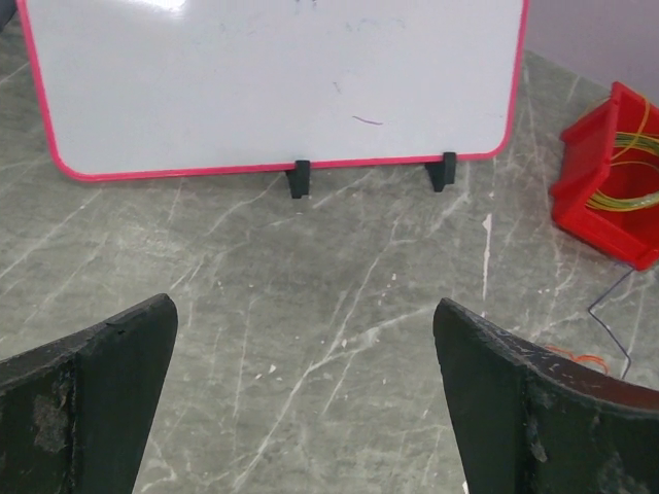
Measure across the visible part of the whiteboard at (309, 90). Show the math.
Physical size ≈ 41.8 cm
Endpoints: (37, 90), (515, 90)
Apparent size = 515 − 37 = 478 px
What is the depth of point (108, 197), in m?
0.37
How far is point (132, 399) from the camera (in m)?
0.11
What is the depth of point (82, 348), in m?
0.09
